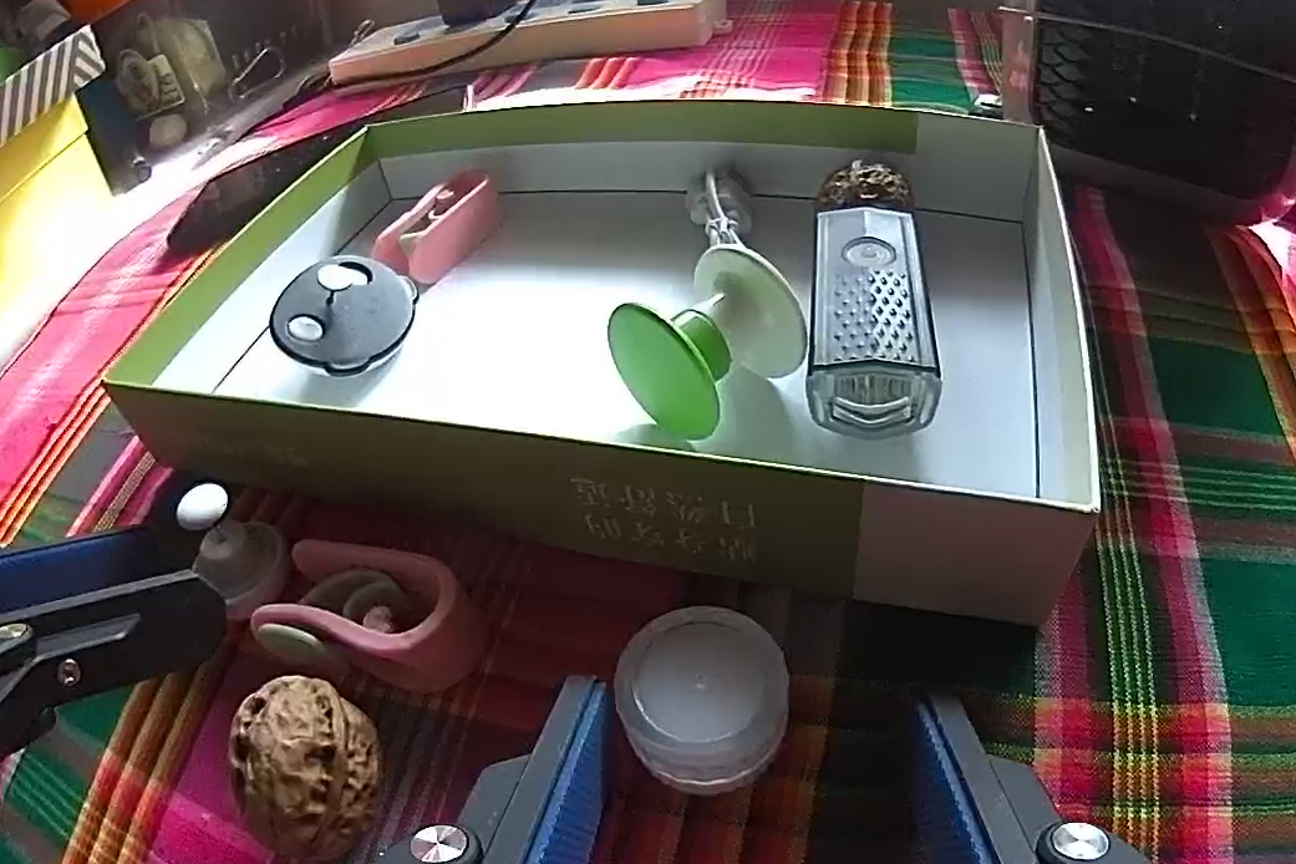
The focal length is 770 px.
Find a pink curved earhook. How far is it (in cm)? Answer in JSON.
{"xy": [381, 620], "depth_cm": 12.7}
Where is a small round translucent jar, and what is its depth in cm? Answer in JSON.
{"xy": [701, 701], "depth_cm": 11.4}
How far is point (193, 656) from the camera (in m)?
0.120
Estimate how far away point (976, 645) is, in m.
0.136
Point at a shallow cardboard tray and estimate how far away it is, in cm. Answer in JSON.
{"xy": [630, 502], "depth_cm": 13.3}
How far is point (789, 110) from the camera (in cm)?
21.0
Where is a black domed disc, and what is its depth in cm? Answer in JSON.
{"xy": [344, 316], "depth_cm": 18.8}
